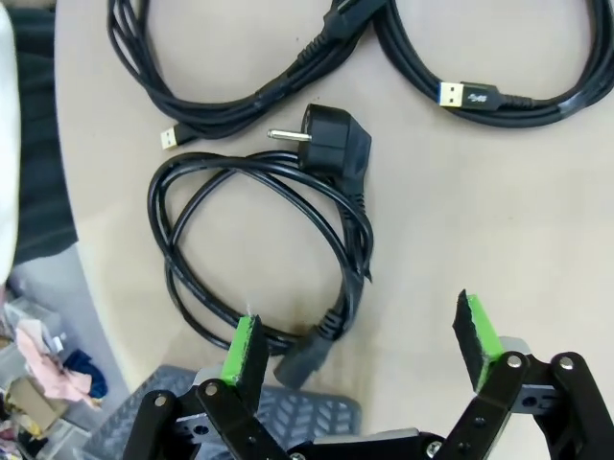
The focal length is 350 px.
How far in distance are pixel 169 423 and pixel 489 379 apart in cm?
9.3

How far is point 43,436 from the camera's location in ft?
6.897

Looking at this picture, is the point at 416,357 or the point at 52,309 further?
the point at 52,309

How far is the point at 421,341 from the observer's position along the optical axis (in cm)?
23.1

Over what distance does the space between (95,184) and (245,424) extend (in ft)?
0.812

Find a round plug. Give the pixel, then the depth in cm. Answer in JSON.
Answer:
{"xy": [331, 144], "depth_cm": 17.0}

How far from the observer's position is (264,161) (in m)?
0.184

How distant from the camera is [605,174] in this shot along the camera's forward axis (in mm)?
163

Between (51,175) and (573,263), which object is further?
(51,175)

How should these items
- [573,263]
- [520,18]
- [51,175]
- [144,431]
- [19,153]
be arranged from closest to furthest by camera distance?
[144,431], [520,18], [573,263], [19,153], [51,175]

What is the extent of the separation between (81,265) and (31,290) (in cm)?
76.1

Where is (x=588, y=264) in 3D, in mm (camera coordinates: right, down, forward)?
(194, 20, 184)

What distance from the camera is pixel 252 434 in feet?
0.250

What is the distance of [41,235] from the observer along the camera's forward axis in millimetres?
312

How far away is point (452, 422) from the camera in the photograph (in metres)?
0.253

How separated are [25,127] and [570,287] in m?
0.478

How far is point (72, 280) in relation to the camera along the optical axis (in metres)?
1.660

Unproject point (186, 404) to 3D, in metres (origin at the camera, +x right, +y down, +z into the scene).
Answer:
(-0.037, 0.052, 0.093)
